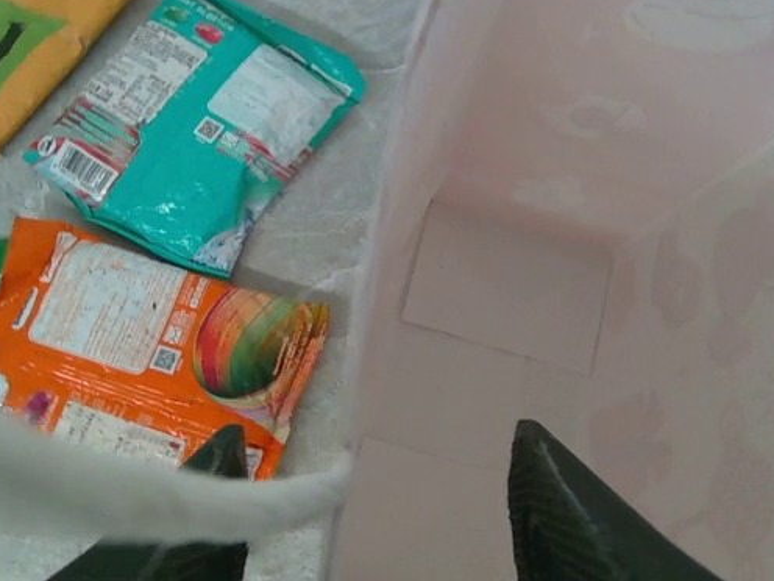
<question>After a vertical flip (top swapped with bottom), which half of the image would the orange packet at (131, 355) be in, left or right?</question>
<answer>Left</answer>
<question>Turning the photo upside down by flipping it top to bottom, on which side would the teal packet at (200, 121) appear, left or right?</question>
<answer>Left</answer>
